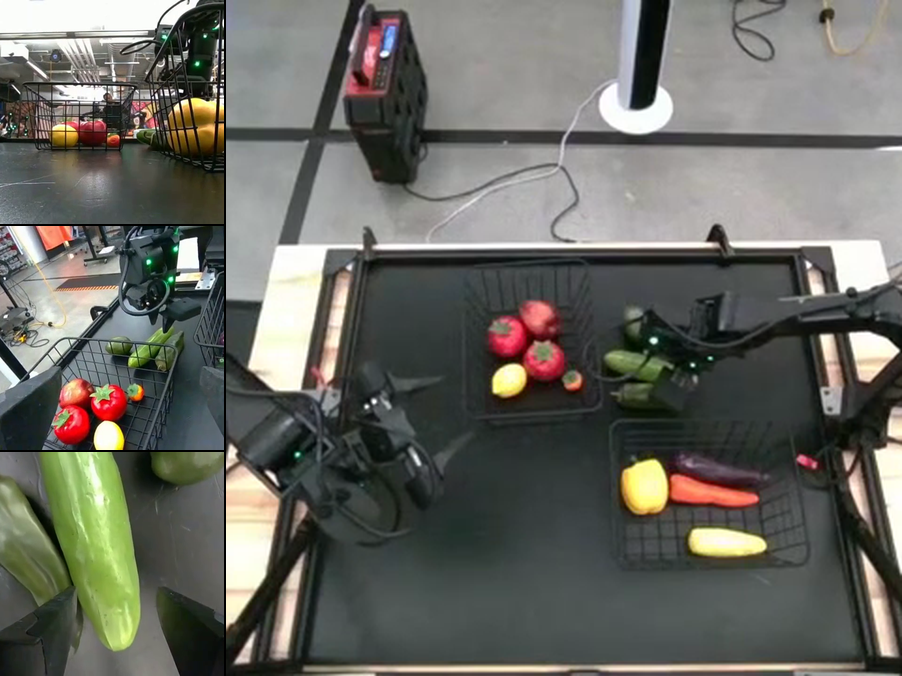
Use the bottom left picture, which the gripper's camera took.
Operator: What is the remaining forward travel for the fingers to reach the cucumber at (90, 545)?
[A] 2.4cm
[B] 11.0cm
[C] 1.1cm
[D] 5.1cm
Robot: A
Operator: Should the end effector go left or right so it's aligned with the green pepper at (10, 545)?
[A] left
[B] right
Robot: A
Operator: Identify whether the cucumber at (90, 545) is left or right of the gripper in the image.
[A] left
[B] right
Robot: A
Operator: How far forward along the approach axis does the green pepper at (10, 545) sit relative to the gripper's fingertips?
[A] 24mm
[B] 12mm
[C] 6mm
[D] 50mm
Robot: A
